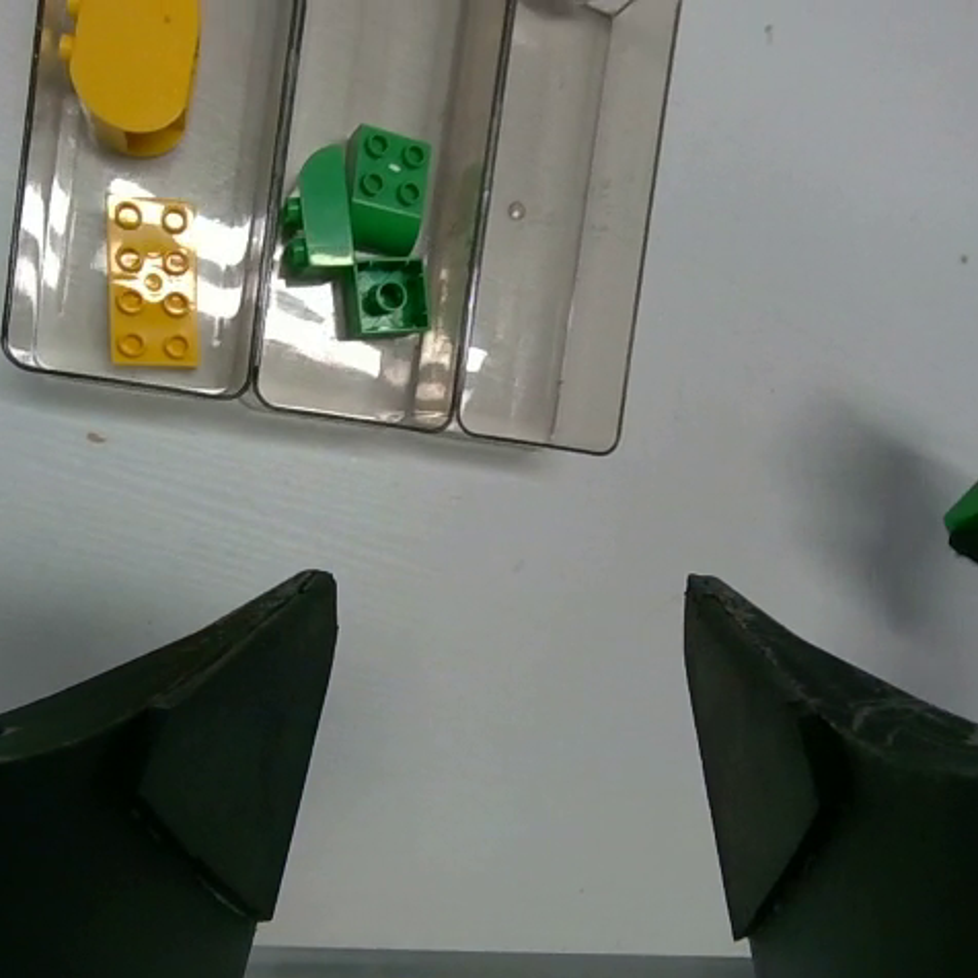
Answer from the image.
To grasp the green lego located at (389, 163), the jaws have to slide left.
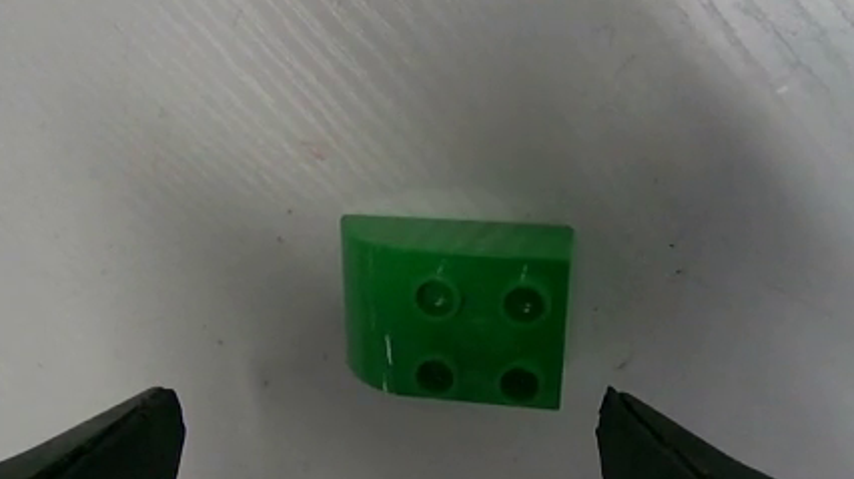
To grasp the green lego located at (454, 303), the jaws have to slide right.
